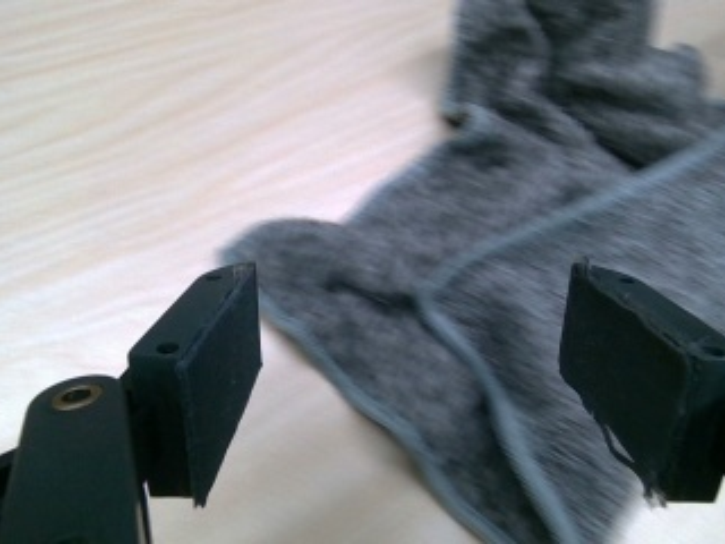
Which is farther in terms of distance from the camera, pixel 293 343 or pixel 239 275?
pixel 293 343

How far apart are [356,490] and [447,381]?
0.049 meters

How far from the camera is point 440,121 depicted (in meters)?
0.249

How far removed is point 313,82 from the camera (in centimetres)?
25.5

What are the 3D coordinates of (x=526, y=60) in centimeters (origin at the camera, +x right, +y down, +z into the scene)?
(8.5, -11.0, 25.3)

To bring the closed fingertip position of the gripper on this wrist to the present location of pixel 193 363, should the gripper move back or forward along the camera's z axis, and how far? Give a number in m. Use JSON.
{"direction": "back", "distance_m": 0.044}

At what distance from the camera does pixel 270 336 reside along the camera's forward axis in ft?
0.588

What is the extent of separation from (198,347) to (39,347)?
0.131 metres

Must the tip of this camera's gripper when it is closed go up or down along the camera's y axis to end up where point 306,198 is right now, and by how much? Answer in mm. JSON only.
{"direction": "up", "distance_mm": 39}

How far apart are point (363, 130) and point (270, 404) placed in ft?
0.457

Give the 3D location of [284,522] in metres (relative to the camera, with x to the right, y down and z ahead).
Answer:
(-0.024, 0.076, 0.148)

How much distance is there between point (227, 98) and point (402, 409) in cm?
17.1

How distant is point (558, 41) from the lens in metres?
0.254

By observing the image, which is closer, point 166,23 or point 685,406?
point 685,406

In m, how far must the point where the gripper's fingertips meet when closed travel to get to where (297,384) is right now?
0.074

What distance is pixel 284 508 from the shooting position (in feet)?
0.493

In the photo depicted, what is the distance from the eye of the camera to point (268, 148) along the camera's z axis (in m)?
0.227

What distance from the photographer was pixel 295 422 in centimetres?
16.4

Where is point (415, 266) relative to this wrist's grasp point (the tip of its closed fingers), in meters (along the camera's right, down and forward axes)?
(0.011, -0.010, 0.087)

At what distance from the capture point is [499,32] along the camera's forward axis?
9.89 inches

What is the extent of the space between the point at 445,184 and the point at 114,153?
148 millimetres

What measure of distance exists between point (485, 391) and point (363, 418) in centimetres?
4.5

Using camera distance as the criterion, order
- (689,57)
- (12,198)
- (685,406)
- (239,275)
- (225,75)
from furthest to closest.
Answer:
(689,57)
(225,75)
(12,198)
(239,275)
(685,406)

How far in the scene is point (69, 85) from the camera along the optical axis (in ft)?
0.777

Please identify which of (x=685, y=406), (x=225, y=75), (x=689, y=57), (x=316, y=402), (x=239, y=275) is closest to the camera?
(x=685, y=406)

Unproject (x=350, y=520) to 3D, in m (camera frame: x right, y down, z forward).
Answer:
(-0.004, 0.076, 0.150)

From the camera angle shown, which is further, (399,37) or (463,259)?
(399,37)
